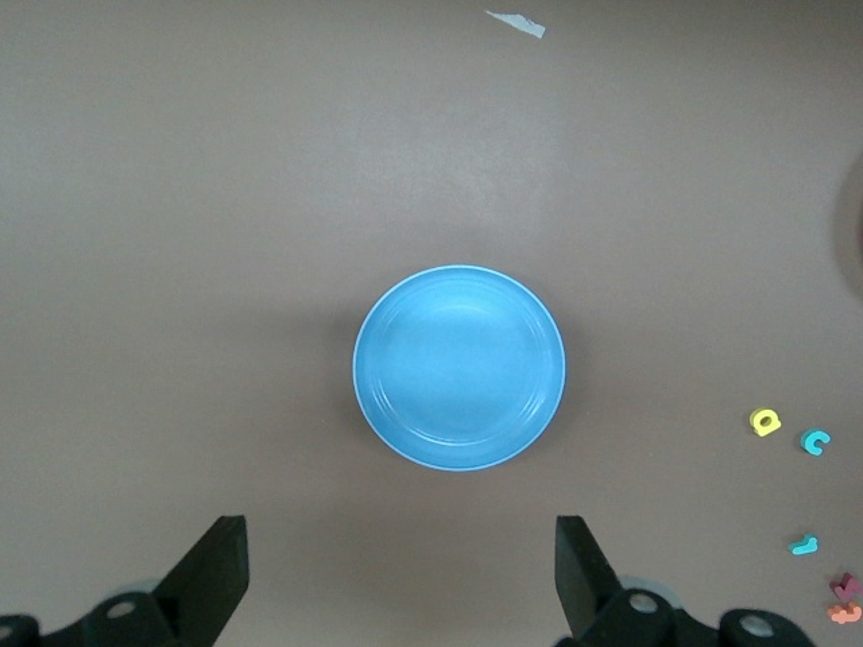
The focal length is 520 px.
In the direction the gripper is pointing, how far off is the blue plate near (460, 364)? No need to be exact. Write numbers in words. three hundred forty-six millimetres
does the gripper's pointing line pass within 50 millimetres of the blue plate near (460, 364) yes
